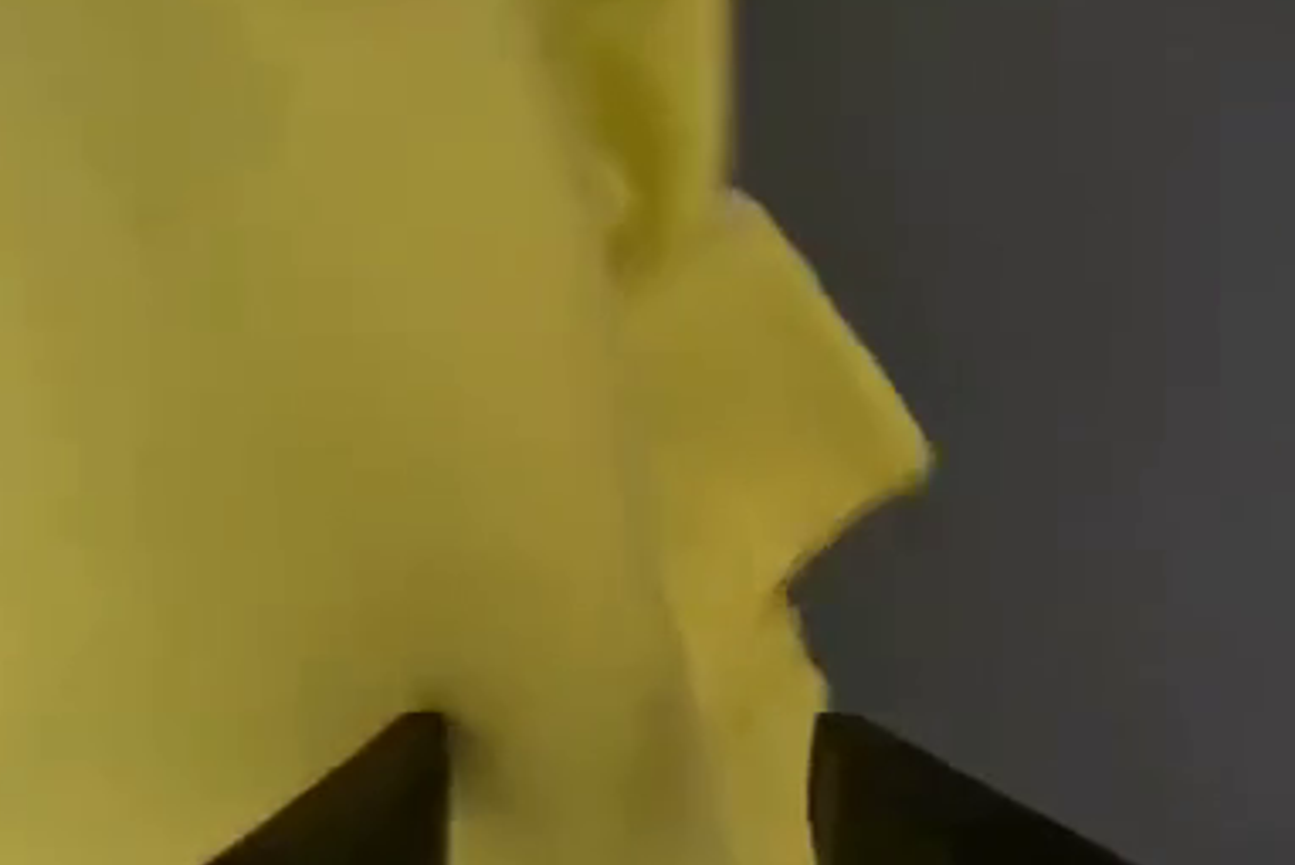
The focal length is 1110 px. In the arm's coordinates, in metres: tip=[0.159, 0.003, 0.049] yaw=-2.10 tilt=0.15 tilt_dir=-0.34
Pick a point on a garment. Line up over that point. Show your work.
Garment: at (150, 371)
Going straight down, the gripper lands at: (619, 708)
Offset right in the picture: about -0.053 m
Offset up in the picture: about 0.037 m
Picture right, in the arm's axes = (cos(yaw), sin(yaw)) = (cos(-2.10), sin(-2.10)) = (-0.505, -0.863)
Picture up, in the arm's axes = (-sin(yaw), cos(yaw)) = (0.863, -0.505)
Move = offset right * picture right + offset up * picture up = -0.053 * (-0.505, -0.863) + 0.037 * (0.863, -0.505) = (0.059, 0.027) m
New position = tip + move = (0.159, 0.003) + (0.059, 0.027) = (0.218, 0.030) m
Distance to move = sqrt(0.059^2 + 0.027^2) = 0.065 m
Lined up before moving (within 0.02 m)? 0.065 >= 0.02, so no
